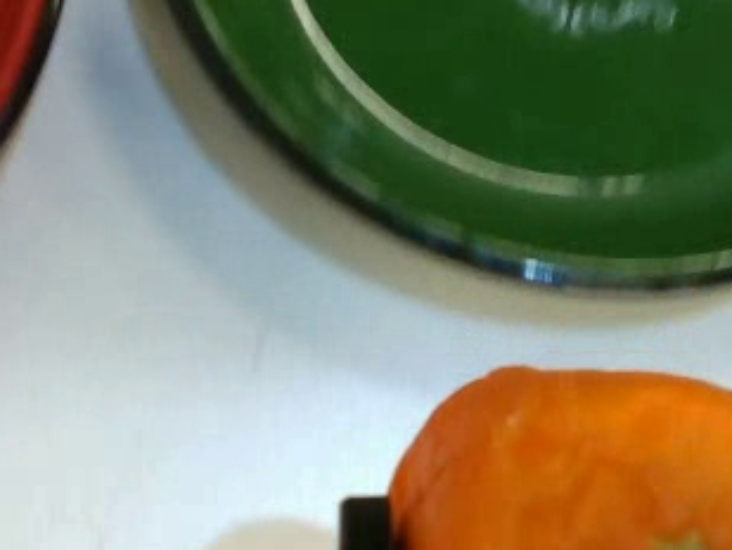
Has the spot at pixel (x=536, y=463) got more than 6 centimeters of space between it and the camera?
yes
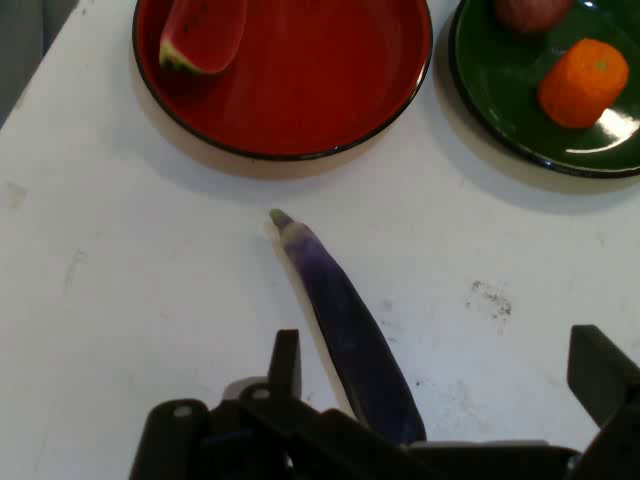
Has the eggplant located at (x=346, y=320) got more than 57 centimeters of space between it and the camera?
no
